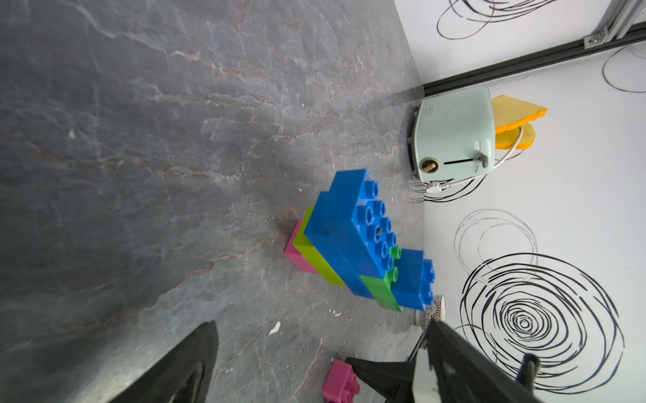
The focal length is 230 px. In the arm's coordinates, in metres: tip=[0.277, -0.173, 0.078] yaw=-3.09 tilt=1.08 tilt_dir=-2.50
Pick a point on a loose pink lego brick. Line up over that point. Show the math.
Loose pink lego brick: pixel (340, 382)
Spot straight below the gripper: (220, 298)
Offset right in the picture ≈ 0.122 m
Offset up in the picture ≈ -0.108 m
Picture right, in the arm's axes = (cos(yaw), sin(yaw)) = (cos(-3.09), sin(-3.09)) = (-0.999, -0.052)
Picture up, in the arm's axes = (-sin(yaw), cos(yaw)) = (0.052, -0.999)
Move = offset right × picture right + offset up × picture up = 0.122 × (-0.999, -0.052) + (-0.108) × (0.052, -0.999) = (-0.127, 0.102) m
Goal = tip + move = (0.277, -0.173) + (-0.127, 0.102) = (0.150, -0.071) m
Length of the move = √((-0.127)² + 0.102²) = 0.163 m
Already lined up (within 0.02 m)? 0.163 ≥ 0.02, so no
